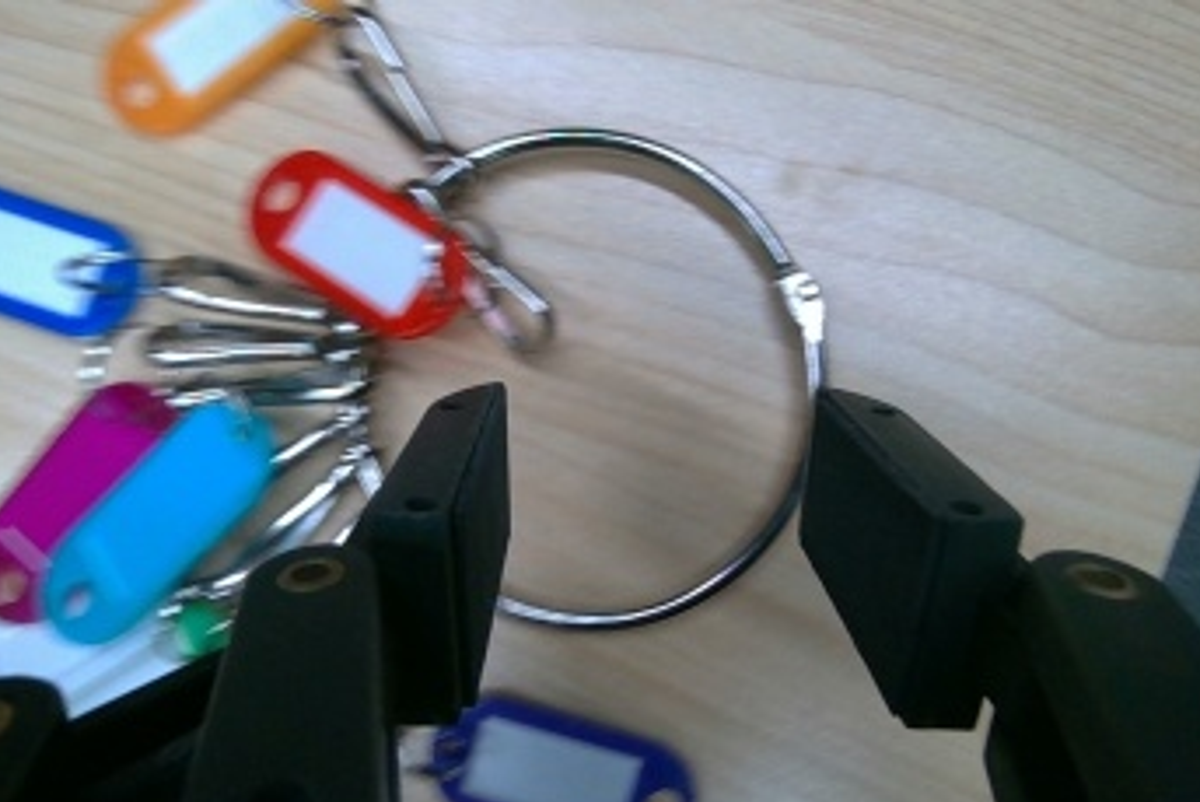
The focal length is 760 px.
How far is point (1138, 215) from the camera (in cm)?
14.0
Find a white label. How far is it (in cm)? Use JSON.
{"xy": [348, 236], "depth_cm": 13.2}
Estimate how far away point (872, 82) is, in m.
0.14
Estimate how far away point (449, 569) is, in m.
0.07
